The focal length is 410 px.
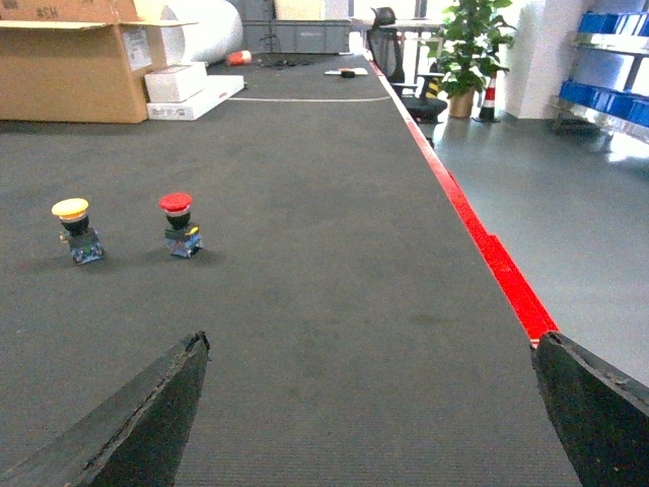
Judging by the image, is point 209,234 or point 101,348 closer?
point 101,348

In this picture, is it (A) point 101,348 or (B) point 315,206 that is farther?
(B) point 315,206

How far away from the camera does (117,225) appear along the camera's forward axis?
617mm

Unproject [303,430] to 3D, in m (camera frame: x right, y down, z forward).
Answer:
(-0.022, 0.143, 0.325)

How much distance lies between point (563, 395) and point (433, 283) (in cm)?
41.6

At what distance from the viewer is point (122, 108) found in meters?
1.122

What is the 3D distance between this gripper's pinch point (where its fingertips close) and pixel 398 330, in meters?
0.334

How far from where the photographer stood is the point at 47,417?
13.08 inches

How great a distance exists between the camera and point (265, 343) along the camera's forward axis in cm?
40.5

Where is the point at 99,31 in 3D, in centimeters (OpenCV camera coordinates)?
(-58.3, -55.5, 102.0)

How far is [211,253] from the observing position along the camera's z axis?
552 millimetres

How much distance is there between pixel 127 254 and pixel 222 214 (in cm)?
16.3

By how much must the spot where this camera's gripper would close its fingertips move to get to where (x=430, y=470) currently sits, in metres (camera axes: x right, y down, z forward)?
(0.064, 0.138, 0.199)

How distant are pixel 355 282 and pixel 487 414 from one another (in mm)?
213

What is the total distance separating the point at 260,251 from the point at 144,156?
52.0 cm

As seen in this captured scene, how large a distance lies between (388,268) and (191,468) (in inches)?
12.66

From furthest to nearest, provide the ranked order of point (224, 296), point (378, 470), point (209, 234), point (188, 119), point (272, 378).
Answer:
point (188, 119), point (209, 234), point (224, 296), point (272, 378), point (378, 470)

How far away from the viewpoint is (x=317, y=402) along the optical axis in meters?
0.348

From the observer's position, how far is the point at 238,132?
1.084m

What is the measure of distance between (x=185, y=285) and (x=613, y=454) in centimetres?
47.0

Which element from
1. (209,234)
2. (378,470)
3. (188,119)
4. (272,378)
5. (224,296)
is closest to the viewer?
(378,470)

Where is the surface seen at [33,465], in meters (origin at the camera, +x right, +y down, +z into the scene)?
(-0.044, 0.032, 0.061)

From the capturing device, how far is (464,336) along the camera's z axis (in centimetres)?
41.8

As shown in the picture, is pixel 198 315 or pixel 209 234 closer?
pixel 198 315

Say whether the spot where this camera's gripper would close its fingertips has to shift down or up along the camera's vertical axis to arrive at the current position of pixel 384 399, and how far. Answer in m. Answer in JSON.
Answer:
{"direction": "down", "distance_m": 0.104}

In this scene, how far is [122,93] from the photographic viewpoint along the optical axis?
1102 millimetres

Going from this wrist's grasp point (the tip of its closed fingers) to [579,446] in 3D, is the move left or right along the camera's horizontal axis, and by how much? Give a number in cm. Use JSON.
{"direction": "right", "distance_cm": 4.3}
